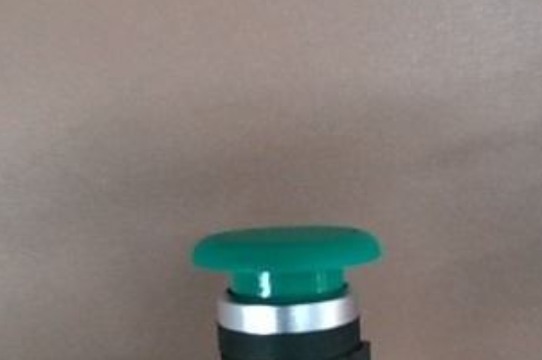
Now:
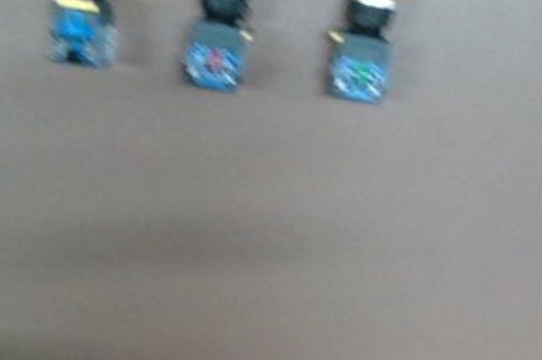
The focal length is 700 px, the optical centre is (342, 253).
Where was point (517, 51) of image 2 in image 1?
out of view
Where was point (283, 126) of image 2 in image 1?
out of view
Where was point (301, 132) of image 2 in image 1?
out of view
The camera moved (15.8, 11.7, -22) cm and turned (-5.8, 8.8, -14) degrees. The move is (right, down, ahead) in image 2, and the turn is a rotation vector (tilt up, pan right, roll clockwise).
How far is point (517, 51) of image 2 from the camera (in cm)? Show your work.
Match in image 1: out of view, so can't triangulate
Estimated depth: about 47.1 cm
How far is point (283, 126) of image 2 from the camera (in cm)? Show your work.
Match in image 1: out of view, so can't triangulate
Estimated depth: about 48.0 cm
